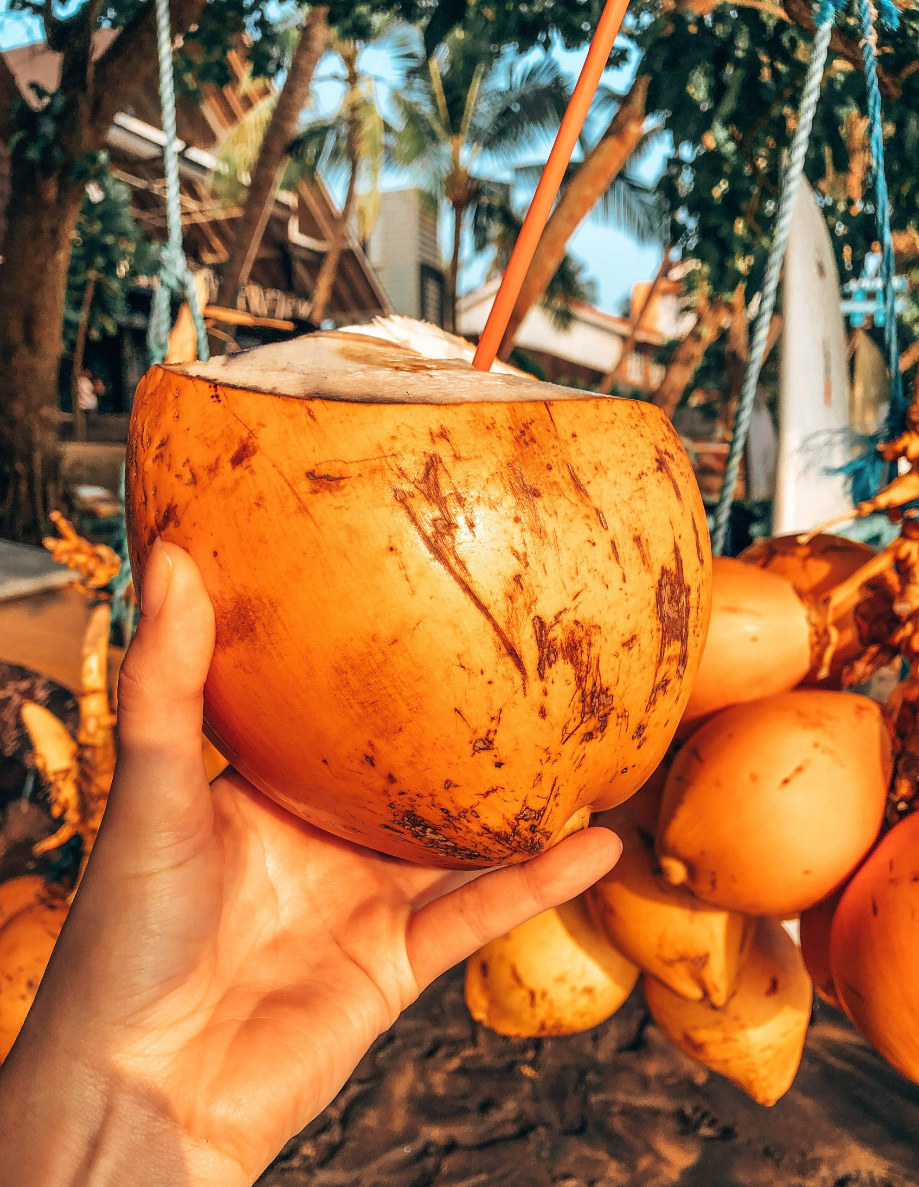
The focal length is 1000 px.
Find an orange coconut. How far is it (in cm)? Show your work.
Position in the image: (427, 585)
Edges: (137, 400), (669, 737)
Span in the image = √((669 - 137)² + (737 - 400)²) = 630 px
Actual span ≈ 17.0 cm
Depth = focal length × actual span / span in the image = 1000 × 17.0 / 630 = 27.0 cm
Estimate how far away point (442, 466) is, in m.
0.262
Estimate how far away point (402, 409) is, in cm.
26.5
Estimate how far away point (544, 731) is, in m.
0.271
